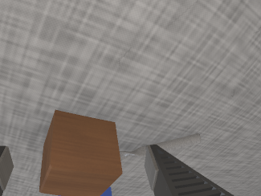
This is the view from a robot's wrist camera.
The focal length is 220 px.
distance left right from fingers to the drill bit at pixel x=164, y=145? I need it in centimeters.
right by 6 cm

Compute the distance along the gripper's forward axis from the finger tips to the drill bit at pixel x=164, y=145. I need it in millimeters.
approx. 14 mm

